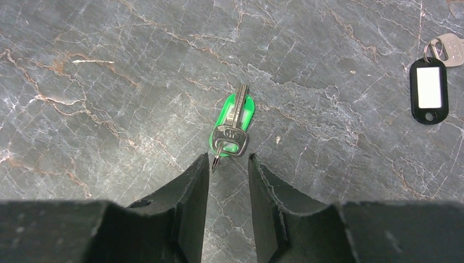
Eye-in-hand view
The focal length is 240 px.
Query: Knock the black-tagged key at column 427, row 72 into the green-tagged key at column 229, row 136: which way does the green-tagged key at column 229, row 136 go on camera, right or left?
Result: left
Query: In image coordinates where y increases downward, which object has the smaller y value: the black-tagged key at column 427, row 72 or the green-tagged key at column 229, row 136?
Result: the black-tagged key
Query: Cropping away the upper part of the picture bit by bit, which of the black-tagged key at column 427, row 72 or the green-tagged key at column 229, row 136 is the last to remain?
Result: the green-tagged key
Query: If the black-tagged key at column 427, row 72 and the green-tagged key at column 229, row 136 were packed in a box in reverse order from how the photo shows them, which side would the black-tagged key at column 427, row 72 be on, right or left?
Result: left
